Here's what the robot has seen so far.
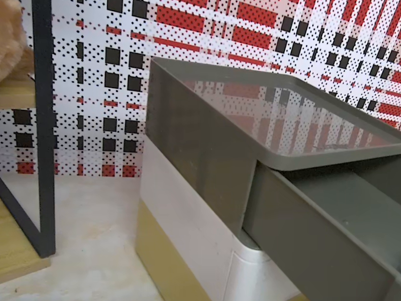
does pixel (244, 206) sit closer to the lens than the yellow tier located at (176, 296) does Yes
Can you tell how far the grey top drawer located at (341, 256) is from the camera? 15.7 centimetres
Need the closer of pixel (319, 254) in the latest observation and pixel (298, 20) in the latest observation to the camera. Pixel (319, 254) in the latest observation
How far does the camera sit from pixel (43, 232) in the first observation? 36.8 centimetres
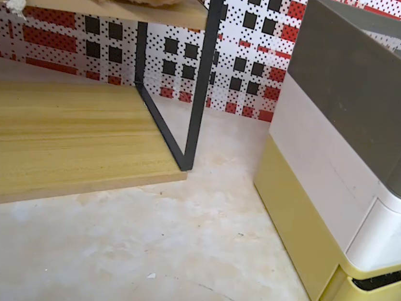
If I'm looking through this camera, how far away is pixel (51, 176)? 36.5 centimetres
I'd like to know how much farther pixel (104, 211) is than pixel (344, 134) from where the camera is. 10.7 centimetres
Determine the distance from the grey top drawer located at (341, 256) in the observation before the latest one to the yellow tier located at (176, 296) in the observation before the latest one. 21.4 centimetres
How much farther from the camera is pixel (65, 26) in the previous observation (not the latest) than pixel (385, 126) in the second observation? 30.4 centimetres
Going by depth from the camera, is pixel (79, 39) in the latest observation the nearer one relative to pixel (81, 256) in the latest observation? No
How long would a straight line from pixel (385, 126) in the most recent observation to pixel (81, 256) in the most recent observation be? 26.9 centimetres
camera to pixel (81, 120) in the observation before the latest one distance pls 56.4 centimetres
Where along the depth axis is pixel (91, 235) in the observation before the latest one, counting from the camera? 43.9 centimetres
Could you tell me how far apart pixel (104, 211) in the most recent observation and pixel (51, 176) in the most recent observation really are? 6.0 centimetres
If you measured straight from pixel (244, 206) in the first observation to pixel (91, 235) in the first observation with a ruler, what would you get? 27.6 centimetres
